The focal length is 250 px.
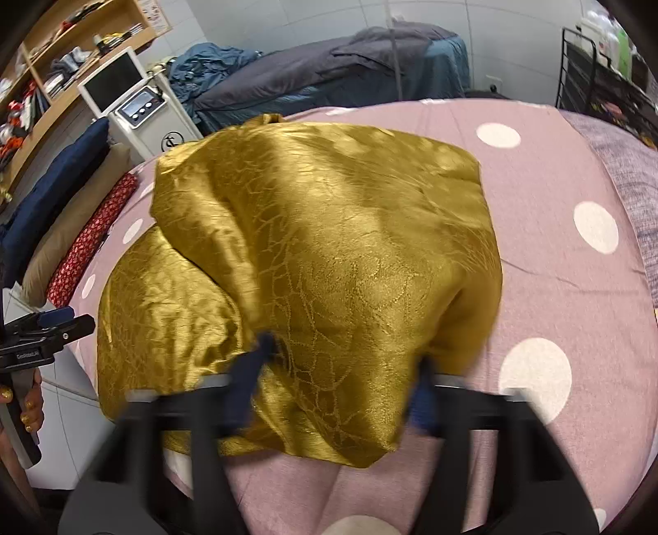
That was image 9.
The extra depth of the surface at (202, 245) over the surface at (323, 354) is 0.12 meters.
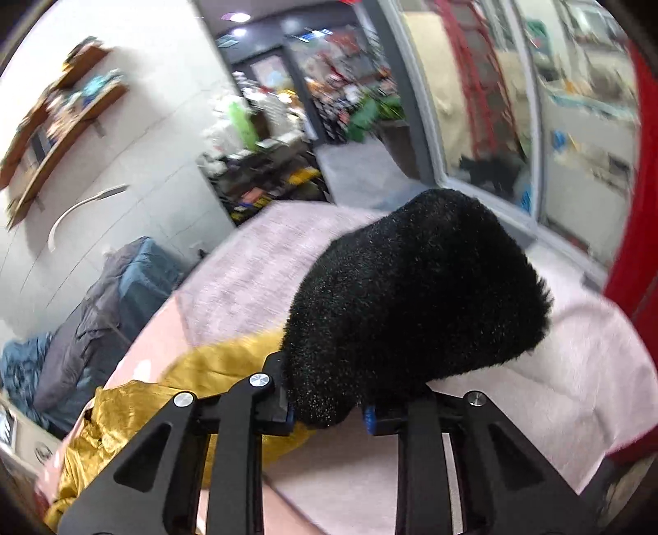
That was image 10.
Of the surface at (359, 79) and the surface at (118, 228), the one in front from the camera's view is the surface at (118, 228).
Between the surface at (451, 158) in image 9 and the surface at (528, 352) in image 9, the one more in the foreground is the surface at (528, 352) in image 9.
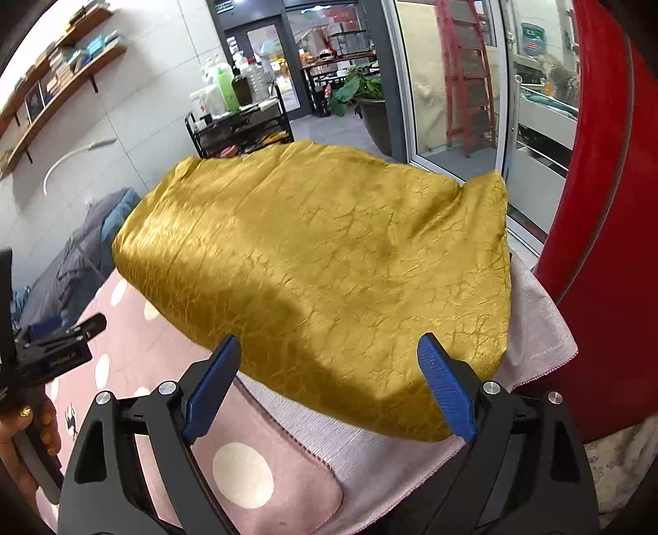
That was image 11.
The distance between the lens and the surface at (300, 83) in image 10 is 3.23 meters.
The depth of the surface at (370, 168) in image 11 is 0.23 meters.
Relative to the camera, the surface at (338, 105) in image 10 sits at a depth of 3.24 meters.
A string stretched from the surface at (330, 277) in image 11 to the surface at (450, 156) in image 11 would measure 1.97 meters.
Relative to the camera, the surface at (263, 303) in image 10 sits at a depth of 0.28 meters.
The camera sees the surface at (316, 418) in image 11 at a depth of 0.19 meters.
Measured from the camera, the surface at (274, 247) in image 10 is 0.35 meters away.
